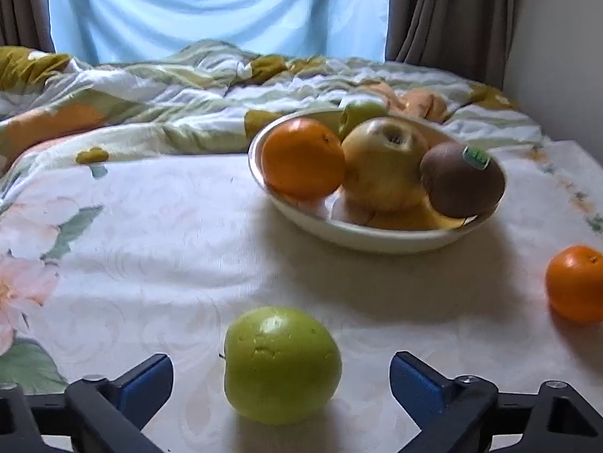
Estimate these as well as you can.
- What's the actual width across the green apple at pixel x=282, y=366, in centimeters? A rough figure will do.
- 5 cm
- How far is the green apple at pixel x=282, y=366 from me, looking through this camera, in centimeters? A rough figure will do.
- 15 cm
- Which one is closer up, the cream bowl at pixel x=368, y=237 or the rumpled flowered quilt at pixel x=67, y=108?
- The cream bowl
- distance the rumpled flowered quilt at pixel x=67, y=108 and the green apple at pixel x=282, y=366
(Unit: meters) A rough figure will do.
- 0.84 m
